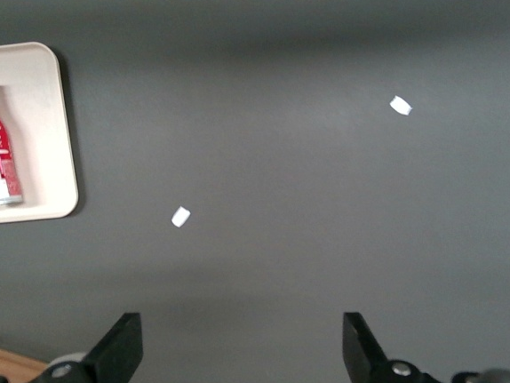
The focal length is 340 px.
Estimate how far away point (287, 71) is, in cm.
52.5
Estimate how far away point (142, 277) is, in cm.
55.6
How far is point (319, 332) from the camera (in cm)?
55.5
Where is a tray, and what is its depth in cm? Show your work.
Position in the image: (50, 122)
Endpoints: (8, 46), (25, 219)
Size in pixels = √((25 - 8)² + (219 - 46)²) = 174 px
Actual size ≈ 27.3 cm
Depth = focal length · actual size / size in pixels = 340 · 27.3 / 174 = 53.3 cm
